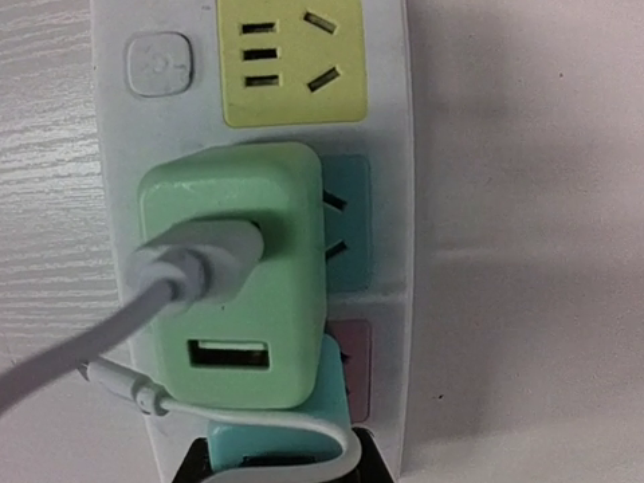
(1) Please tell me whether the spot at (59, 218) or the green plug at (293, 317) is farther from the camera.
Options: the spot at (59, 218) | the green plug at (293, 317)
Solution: the spot at (59, 218)
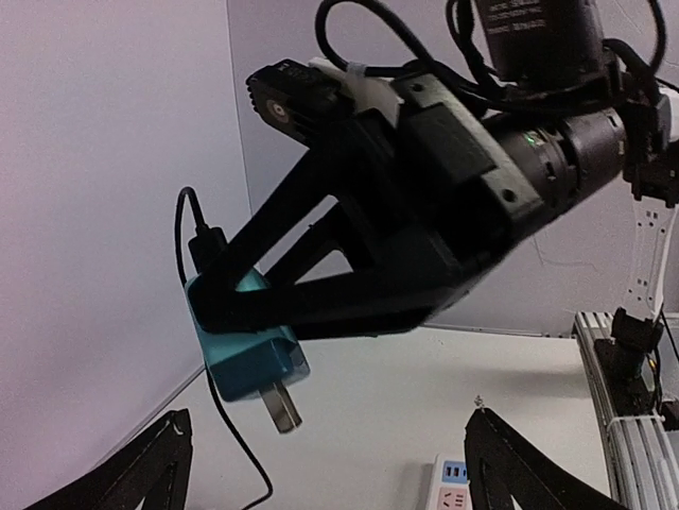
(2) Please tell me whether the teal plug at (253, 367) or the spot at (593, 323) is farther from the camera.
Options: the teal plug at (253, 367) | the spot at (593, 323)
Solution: the spot at (593, 323)
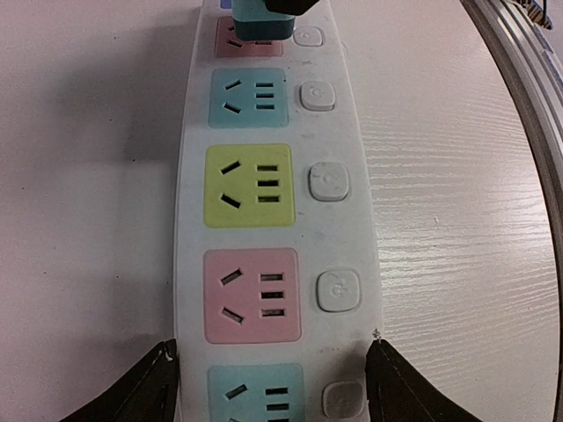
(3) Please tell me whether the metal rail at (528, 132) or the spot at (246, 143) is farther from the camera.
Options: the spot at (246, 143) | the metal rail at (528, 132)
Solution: the metal rail at (528, 132)
